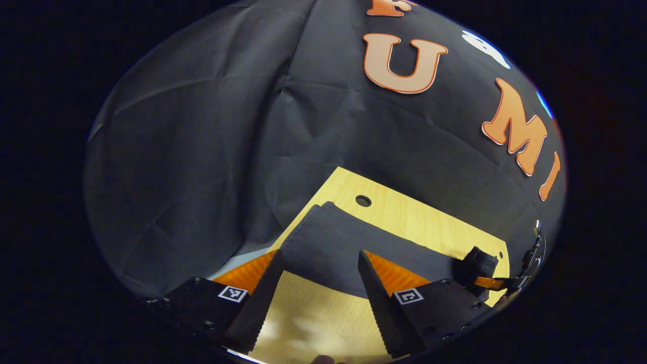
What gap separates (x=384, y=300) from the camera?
68mm

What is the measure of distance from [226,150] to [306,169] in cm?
36.4

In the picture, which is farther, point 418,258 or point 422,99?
point 422,99

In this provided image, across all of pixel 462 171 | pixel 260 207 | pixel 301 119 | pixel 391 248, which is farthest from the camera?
pixel 260 207

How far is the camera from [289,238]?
0.30 m

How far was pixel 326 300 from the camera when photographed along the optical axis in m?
0.21

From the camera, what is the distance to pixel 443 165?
455 millimetres

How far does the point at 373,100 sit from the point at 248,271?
1.939 feet

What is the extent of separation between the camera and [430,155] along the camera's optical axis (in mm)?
467

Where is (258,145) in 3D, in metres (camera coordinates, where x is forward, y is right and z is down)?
(0.602, -0.264, -0.185)

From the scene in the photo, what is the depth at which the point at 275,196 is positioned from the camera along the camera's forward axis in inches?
31.24

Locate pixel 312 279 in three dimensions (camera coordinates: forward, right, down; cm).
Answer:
(23.8, -2.0, 18.6)

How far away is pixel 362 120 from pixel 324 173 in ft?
1.02

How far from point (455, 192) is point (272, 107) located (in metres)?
0.81

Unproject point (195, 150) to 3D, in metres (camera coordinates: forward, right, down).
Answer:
(0.367, -0.386, -0.121)

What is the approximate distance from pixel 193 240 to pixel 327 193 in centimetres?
62.1

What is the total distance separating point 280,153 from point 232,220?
0.43 m

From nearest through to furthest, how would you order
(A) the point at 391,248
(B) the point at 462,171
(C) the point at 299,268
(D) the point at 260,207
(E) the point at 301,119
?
(C) the point at 299,268, (A) the point at 391,248, (B) the point at 462,171, (E) the point at 301,119, (D) the point at 260,207

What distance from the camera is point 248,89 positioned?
39.9 centimetres

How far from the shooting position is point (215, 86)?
0.994ft

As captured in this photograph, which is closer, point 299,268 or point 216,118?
point 299,268

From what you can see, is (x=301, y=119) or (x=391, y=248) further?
(x=301, y=119)

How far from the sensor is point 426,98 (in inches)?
14.56
